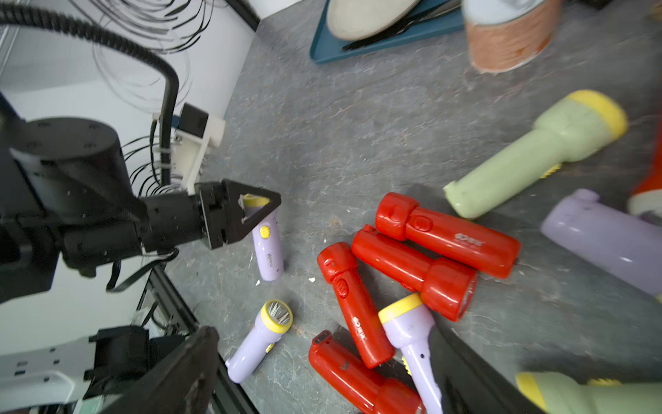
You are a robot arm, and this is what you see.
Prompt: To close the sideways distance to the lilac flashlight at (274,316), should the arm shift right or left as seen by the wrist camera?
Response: Left

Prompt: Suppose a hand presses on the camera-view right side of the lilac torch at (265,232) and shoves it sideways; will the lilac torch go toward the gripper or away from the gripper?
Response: Away from the gripper

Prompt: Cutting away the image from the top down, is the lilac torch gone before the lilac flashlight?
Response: Yes

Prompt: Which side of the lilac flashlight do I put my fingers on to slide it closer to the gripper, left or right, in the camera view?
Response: Left

